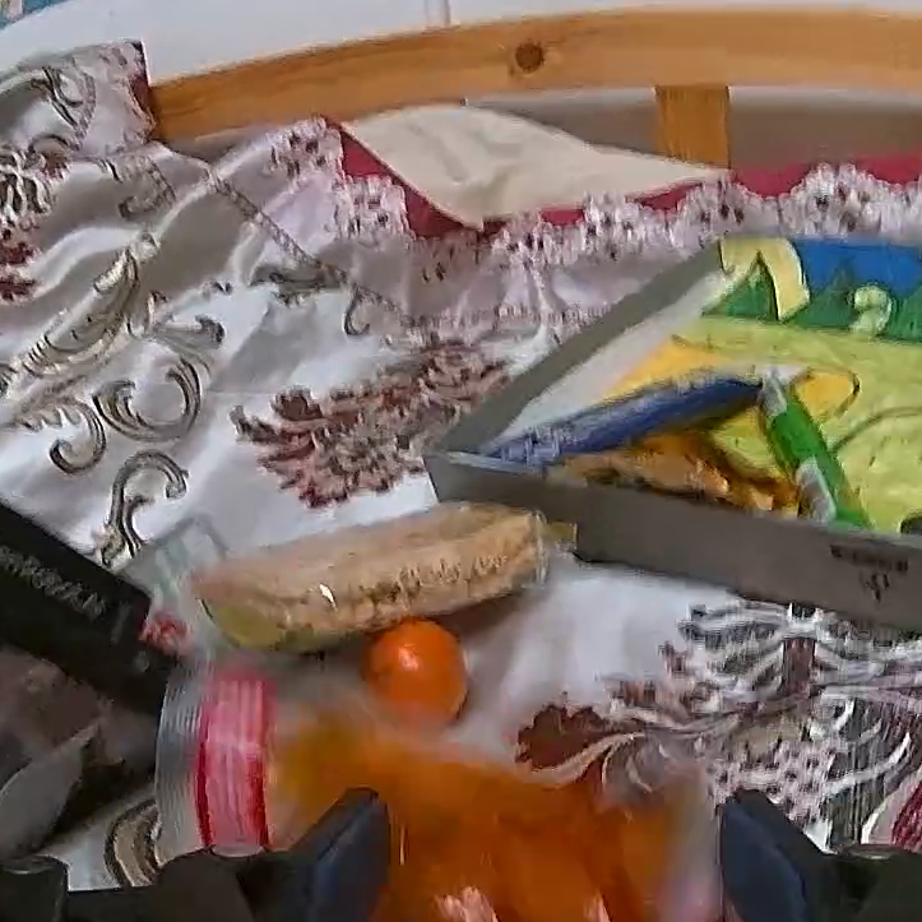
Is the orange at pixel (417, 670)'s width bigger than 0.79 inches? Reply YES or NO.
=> YES
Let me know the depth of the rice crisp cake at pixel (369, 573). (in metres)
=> ~0.275 metres
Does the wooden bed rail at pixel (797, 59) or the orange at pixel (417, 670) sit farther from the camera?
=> The wooden bed rail
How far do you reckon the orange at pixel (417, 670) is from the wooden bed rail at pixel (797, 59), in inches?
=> ~18.6 inches
